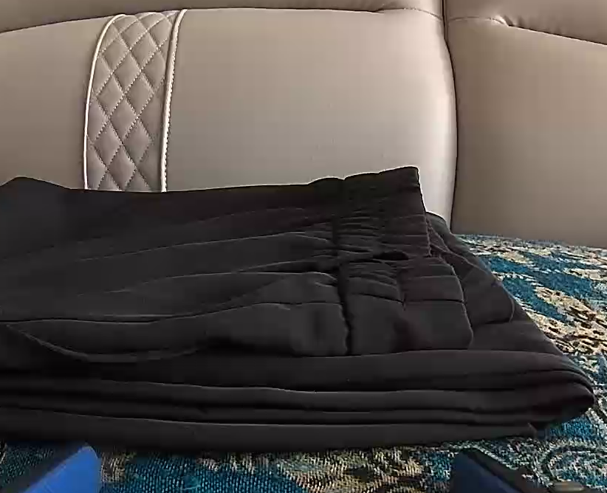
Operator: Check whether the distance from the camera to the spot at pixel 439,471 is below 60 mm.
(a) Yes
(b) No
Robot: (b)
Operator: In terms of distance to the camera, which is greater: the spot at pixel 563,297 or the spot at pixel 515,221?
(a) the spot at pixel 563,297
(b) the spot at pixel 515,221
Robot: (b)
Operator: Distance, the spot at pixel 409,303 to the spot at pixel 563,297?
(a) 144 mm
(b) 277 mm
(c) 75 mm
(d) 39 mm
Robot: (a)
